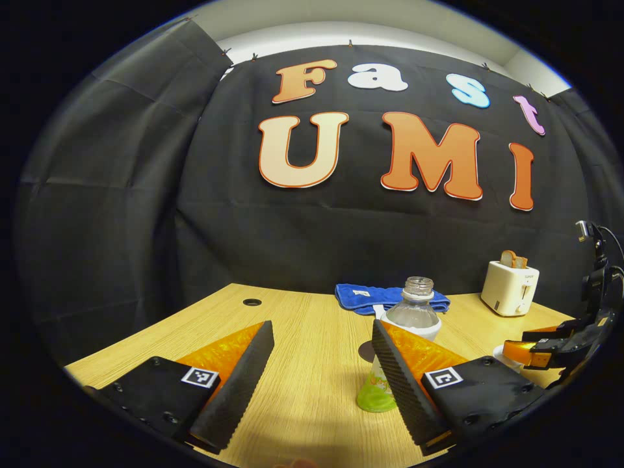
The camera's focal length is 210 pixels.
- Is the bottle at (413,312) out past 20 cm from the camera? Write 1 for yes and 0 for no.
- 0
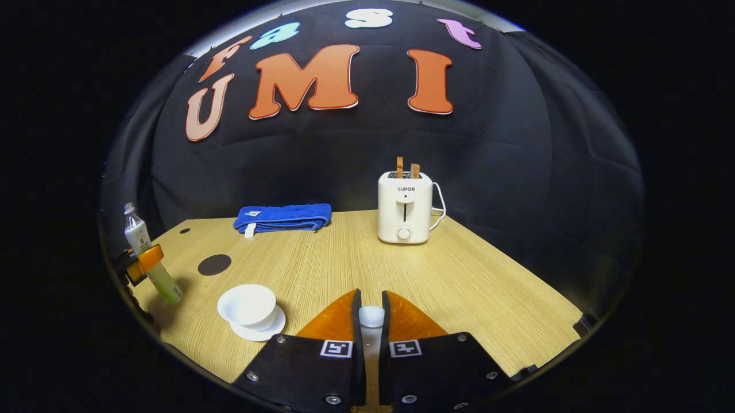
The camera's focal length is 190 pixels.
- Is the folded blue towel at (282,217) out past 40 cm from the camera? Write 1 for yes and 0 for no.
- 1
